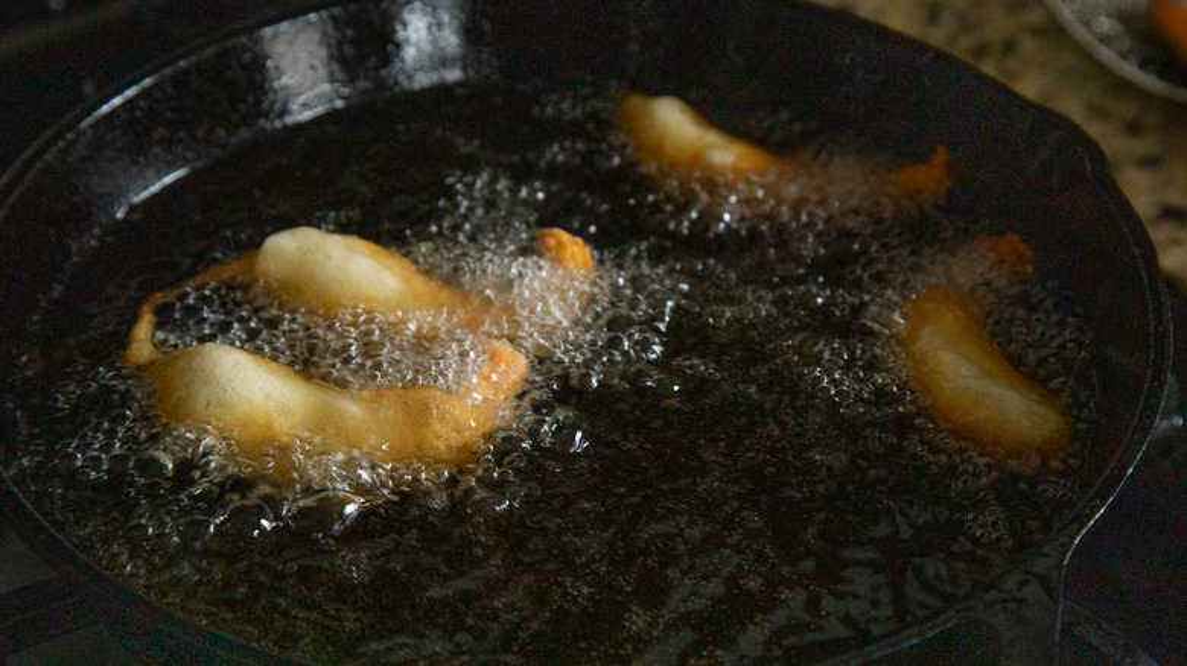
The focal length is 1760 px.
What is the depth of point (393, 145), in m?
0.451
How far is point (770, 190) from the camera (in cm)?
43.5
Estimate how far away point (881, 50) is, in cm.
43.9
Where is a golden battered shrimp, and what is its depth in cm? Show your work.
Pixel: (347, 282)
Edges: (142, 304), (589, 259)
Apparent size = sqrt((589 - 142)^2 + (304 - 259)^2) = 449 px
True size: about 10.3 cm
Depth = focal length * true size / apparent size = 1760 * 10.3 / 449 = 40.4 cm
